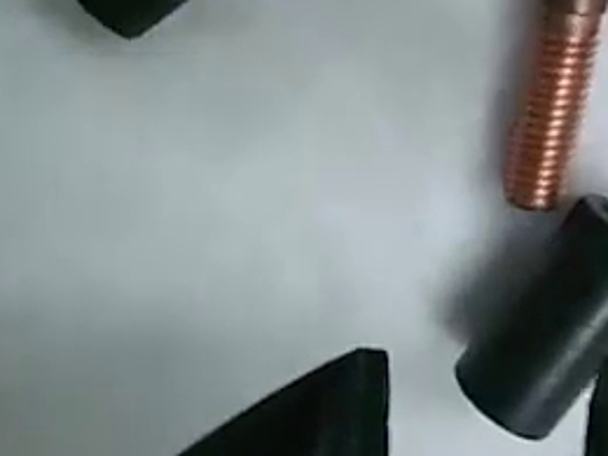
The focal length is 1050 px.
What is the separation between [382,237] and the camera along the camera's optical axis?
156 millimetres

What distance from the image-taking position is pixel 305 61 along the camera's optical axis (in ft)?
0.489

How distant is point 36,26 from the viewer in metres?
0.154

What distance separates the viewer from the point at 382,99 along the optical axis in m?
0.149

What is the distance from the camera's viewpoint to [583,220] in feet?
0.467

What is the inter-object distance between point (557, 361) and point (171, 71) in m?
0.068

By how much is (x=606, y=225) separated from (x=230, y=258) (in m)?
0.056

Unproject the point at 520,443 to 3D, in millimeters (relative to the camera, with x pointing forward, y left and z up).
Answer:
(164, -34, -34)

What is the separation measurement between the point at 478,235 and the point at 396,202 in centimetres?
1.3

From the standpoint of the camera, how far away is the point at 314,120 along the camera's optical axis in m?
0.151

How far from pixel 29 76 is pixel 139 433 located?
0.058 metres

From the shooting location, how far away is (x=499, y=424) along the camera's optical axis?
5.97 inches

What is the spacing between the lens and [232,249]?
16.0 centimetres

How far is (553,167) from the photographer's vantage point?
14.5cm

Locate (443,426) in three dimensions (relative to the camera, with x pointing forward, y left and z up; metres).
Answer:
(0.165, -0.022, -0.032)

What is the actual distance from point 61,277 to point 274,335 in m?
0.033

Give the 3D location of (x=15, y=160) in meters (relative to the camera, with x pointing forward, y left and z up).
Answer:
(0.161, 0.041, 0.010)

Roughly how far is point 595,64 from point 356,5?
1.35 inches
